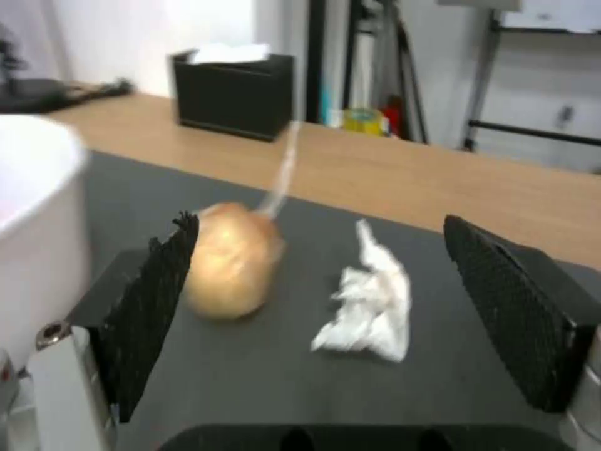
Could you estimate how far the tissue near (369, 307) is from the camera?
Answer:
0.243 m
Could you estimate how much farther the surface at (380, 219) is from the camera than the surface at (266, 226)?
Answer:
0.096 m
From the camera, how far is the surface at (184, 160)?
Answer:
0.473 m
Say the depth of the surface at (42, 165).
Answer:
0.293 m
